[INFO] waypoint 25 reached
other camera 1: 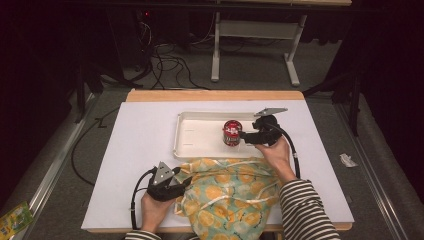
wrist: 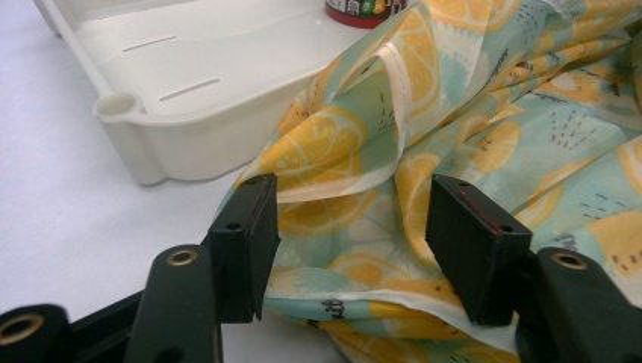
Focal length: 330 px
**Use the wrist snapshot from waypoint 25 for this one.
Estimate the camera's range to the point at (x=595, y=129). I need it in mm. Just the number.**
118

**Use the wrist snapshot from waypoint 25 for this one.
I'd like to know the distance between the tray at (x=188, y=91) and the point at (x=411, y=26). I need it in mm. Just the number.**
131

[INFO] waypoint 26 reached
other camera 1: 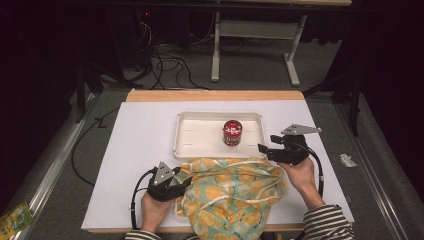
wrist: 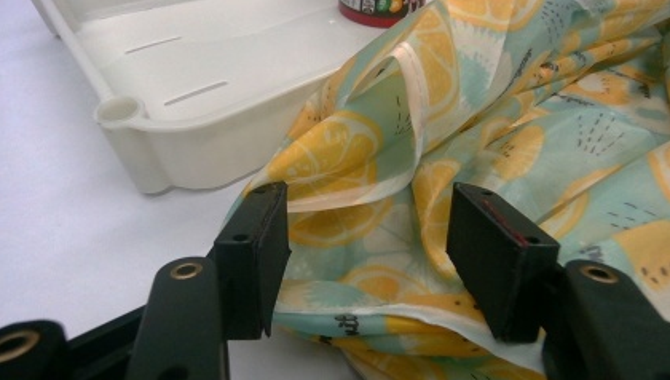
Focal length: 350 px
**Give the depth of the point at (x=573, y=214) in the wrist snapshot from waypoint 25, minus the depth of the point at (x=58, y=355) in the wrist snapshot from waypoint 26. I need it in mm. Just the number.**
37

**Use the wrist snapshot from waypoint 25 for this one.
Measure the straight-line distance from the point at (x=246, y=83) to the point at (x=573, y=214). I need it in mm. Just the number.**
167

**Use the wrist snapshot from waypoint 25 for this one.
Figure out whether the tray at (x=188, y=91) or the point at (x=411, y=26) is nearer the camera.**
point at (x=411, y=26)

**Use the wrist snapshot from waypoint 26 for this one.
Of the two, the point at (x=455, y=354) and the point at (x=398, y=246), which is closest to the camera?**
point at (x=455, y=354)

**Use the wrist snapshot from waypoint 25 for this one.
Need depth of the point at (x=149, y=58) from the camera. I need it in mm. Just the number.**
204

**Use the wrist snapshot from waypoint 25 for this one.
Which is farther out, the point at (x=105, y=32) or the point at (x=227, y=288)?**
point at (x=105, y=32)

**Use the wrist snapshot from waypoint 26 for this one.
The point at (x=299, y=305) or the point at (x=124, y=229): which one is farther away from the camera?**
point at (x=124, y=229)

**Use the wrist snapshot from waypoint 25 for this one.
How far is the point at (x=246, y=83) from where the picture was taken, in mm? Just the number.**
192

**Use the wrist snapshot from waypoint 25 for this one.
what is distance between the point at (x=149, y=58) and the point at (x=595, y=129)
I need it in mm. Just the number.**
232

